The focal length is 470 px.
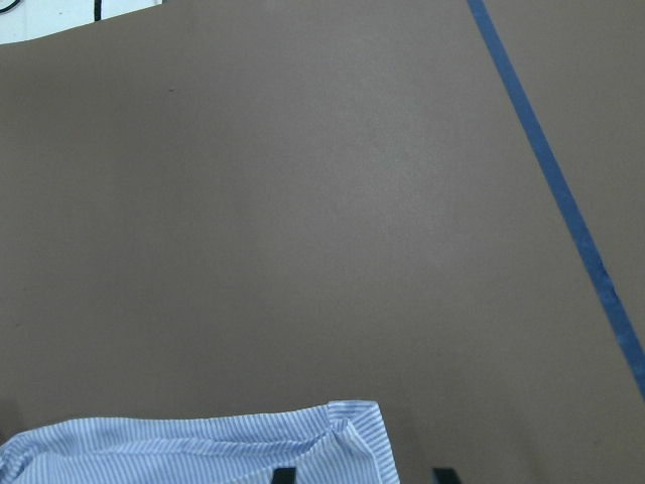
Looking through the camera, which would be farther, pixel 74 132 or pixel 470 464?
pixel 74 132

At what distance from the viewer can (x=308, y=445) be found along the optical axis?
0.230 m

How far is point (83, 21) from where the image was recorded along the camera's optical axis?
49.4cm

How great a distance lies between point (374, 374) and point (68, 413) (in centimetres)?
16.8

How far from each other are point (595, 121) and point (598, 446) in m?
0.185

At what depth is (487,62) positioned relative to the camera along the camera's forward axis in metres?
0.305

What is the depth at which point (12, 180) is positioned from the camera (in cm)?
30.7

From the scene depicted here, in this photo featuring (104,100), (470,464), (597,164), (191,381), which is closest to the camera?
(470,464)

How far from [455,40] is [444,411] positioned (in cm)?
23.6

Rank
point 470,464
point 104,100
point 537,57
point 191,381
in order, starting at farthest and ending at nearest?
point 104,100, point 537,57, point 191,381, point 470,464

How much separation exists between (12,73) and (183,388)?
26.8cm

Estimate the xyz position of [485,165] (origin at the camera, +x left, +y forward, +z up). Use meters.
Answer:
(-0.097, 0.280, 0.045)

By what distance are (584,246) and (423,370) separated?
113 millimetres

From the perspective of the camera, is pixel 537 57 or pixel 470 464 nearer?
pixel 470 464

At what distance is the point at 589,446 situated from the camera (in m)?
0.225

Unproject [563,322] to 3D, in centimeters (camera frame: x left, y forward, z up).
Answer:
(-12.6, 24.5, -4.3)

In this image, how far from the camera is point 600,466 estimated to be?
22.1cm

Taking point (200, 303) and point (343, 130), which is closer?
point (200, 303)

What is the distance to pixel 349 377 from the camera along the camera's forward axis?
247 millimetres

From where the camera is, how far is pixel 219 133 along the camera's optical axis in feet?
1.002

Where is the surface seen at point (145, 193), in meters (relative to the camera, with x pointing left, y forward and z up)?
(0.113, 0.295, 0.030)

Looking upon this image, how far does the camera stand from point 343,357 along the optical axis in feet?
0.821

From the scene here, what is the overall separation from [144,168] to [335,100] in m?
0.131
